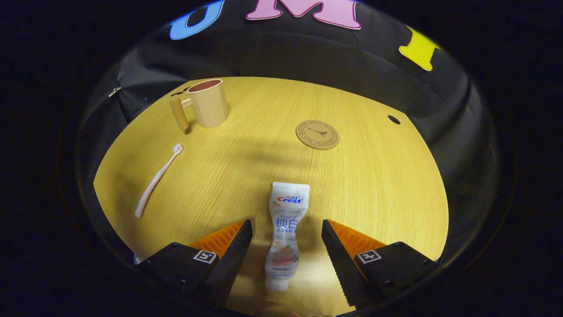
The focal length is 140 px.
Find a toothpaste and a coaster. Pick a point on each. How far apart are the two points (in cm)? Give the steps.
Toothpaste: at (283, 233), depth ≈ 13.8 cm
Coaster: at (317, 135), depth ≈ 27.1 cm
Offset across the image ≈ 16.4 cm
Depth offset = 27.1 - 13.8 = 13.3 cm
Total distance = √(offset across the image² + depth offset²) = √(16.4² + 13.3²) = 21.1 cm
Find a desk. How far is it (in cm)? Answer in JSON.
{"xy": [396, 185], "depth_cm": 20.8}
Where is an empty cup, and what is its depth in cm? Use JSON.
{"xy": [207, 102], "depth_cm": 21.8}
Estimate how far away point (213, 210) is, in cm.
16.7
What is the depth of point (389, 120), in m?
0.358
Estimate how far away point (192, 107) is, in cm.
22.4
